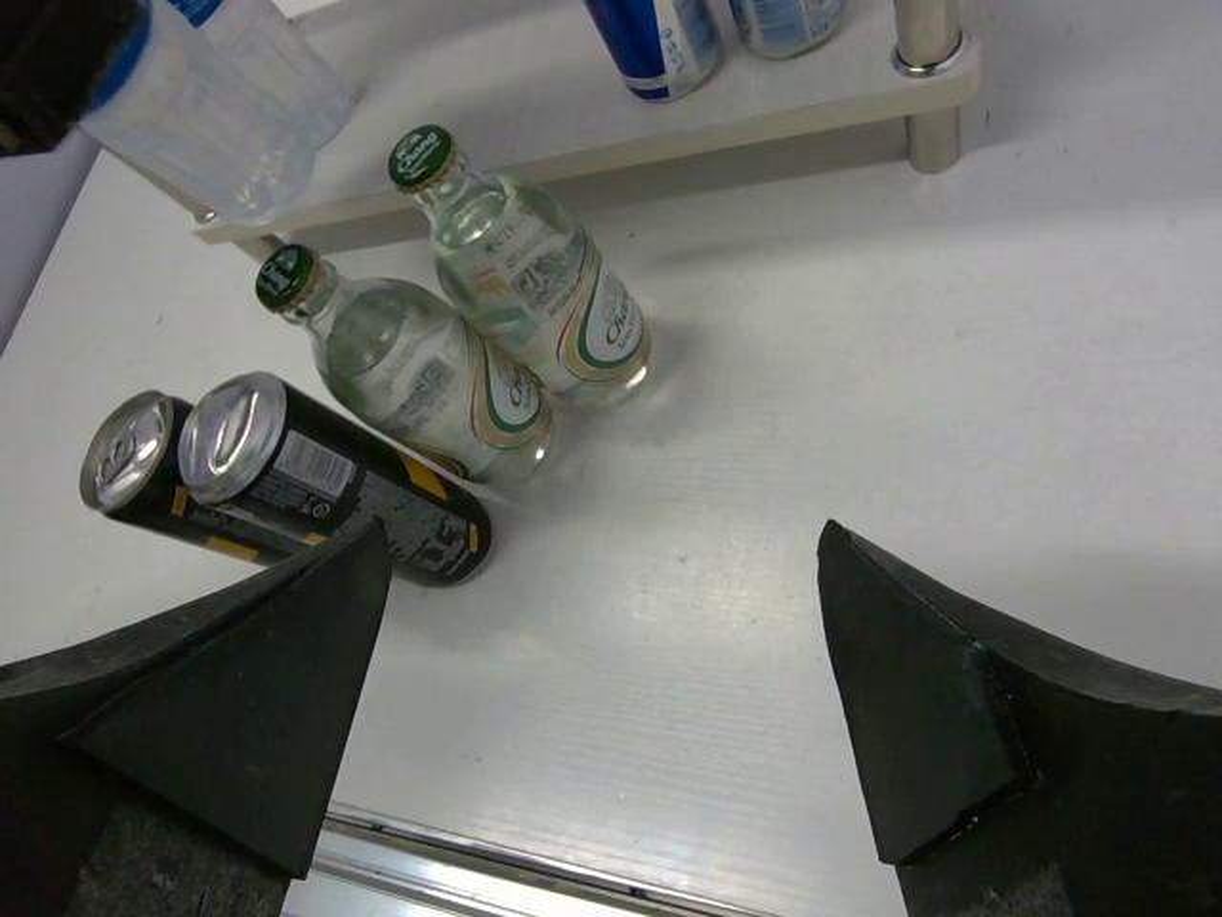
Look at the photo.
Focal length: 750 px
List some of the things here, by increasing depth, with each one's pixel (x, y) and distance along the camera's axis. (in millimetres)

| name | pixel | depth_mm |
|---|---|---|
| black beverage can | [256, 449] | 276 |
| clear glass bottle | [508, 255] | 295 |
| clear glass bottle | [392, 352] | 300 |
| black beverage can | [128, 472] | 302 |
| blue beverage can | [663, 50] | 345 |
| white shelf rack | [529, 88] | 420 |
| clear plastic bottle | [268, 48] | 431 |

